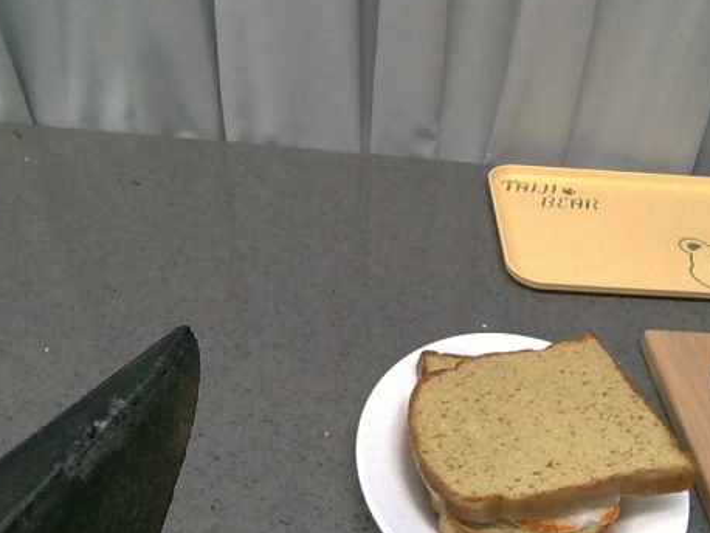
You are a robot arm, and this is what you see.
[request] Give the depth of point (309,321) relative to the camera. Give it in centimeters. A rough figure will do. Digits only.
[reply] 52
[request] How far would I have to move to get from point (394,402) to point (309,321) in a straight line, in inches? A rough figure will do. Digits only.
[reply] 5
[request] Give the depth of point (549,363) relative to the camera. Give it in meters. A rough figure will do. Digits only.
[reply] 0.39
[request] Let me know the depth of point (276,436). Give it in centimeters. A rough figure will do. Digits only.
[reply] 42
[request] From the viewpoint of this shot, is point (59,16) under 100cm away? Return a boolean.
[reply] true
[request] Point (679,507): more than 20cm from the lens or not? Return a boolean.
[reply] true
